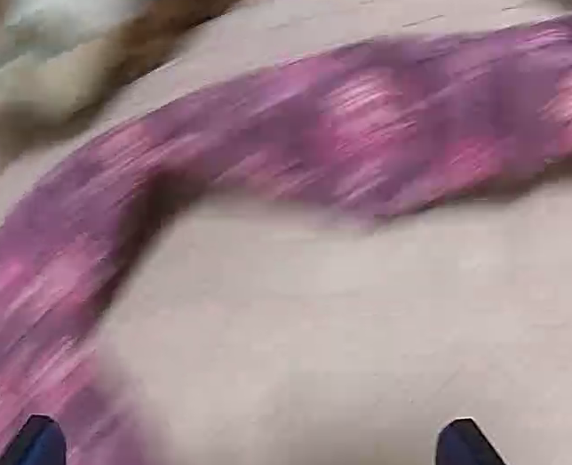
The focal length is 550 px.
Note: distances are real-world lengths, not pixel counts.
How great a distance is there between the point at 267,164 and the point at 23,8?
9.69 inches

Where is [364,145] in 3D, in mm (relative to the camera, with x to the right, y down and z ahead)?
(34, -37, 232)

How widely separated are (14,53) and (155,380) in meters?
0.28

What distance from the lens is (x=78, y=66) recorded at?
400mm

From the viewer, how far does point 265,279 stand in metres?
0.24

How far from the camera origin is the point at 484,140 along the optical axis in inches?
8.26

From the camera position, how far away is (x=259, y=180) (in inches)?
10.20

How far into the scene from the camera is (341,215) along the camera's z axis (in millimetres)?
242

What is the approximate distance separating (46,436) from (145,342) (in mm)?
168

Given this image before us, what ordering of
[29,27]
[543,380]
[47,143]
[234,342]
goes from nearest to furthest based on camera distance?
1. [543,380]
2. [234,342]
3. [29,27]
4. [47,143]

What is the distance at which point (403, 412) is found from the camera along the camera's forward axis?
19.1cm

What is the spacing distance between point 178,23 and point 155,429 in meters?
0.32

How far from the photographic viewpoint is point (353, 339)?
21.2 cm

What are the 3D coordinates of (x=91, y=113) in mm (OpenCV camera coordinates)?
(-168, -106, 452)

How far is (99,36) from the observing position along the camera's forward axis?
393 millimetres

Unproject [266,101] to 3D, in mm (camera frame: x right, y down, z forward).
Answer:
(-8, -61, 251)

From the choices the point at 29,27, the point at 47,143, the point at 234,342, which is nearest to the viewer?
the point at 234,342

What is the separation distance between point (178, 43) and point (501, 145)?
0.991ft

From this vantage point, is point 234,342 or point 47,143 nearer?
point 234,342

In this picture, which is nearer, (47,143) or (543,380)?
(543,380)

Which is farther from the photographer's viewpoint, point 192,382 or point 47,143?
point 47,143

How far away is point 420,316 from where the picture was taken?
0.669ft

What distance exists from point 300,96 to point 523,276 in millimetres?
124
